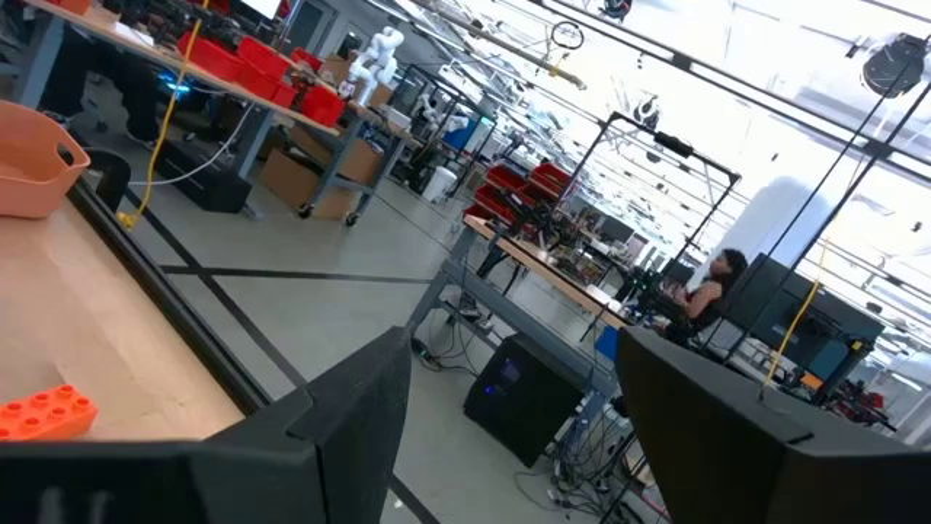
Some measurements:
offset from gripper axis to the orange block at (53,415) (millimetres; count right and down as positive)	-283, 144
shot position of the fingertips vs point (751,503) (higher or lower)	higher
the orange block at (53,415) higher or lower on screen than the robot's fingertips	lower
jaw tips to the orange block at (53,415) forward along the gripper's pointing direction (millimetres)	154
